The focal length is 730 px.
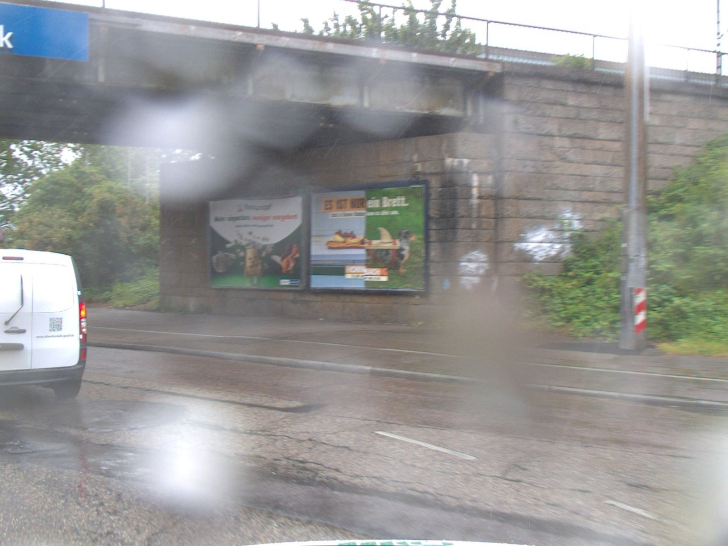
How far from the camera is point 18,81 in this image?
1810 centimetres

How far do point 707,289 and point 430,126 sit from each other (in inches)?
320

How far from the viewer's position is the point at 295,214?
823 inches

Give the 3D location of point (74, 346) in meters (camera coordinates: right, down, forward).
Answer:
(-3.30, 0.80, 8.36)

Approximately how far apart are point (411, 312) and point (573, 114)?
6.43m

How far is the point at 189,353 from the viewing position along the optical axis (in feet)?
48.2

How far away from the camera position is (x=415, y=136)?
20.5 meters

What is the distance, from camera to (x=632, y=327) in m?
14.3

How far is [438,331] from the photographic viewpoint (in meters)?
17.4

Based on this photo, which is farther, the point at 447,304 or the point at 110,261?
the point at 110,261

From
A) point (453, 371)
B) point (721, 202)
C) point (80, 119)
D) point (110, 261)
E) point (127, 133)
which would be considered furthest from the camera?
point (110, 261)

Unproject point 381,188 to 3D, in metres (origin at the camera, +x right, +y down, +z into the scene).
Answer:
(0.47, -2.12, 19.28)

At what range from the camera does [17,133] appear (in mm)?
22123

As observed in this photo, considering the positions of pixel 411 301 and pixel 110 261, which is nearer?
pixel 411 301

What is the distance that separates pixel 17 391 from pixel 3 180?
53296mm

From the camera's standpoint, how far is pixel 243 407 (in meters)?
8.64

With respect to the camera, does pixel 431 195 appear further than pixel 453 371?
Yes

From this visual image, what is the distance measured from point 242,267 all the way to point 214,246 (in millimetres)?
1302

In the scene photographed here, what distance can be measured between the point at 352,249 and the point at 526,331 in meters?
5.27

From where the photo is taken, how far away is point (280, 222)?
21.2m

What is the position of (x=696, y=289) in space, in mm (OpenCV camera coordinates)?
(7377, 343, 16386)

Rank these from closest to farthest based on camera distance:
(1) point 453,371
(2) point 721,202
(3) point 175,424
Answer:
(3) point 175,424, (1) point 453,371, (2) point 721,202

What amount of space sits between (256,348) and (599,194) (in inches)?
398
